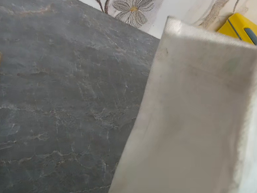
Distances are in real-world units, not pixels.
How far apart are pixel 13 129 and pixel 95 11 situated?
0.275 m

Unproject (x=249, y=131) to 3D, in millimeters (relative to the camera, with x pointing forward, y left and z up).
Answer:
(100, -54, -14)

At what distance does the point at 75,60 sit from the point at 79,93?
5.3 cm

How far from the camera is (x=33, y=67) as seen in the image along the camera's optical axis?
11.09 inches

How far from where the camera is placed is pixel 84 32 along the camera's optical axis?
0.372m

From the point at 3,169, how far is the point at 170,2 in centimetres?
44.6

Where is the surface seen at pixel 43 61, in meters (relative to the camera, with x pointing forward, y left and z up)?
(0.295, 0.113, 0.045)

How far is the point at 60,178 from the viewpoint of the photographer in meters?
0.241

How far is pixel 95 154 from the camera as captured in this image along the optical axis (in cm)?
27.7

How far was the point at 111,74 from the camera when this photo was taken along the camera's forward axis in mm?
357

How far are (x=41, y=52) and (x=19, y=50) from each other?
0.028 meters

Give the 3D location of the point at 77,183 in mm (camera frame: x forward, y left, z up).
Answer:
(249, 55, -87)

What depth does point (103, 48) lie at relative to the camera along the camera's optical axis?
14.98 inches

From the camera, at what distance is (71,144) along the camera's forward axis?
0.265m

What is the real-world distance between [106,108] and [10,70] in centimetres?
12.9

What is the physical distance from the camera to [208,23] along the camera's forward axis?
55.9 cm

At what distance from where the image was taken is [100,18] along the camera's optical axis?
0.421 metres
